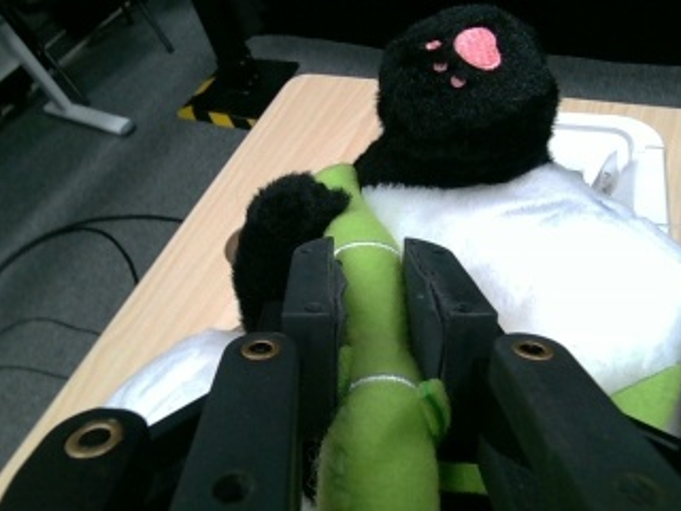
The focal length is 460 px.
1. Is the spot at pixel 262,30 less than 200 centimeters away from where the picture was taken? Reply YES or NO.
YES
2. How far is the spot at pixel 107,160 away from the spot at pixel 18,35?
Around 55.9 centimeters
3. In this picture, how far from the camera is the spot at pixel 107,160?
Around 158.4 centimeters
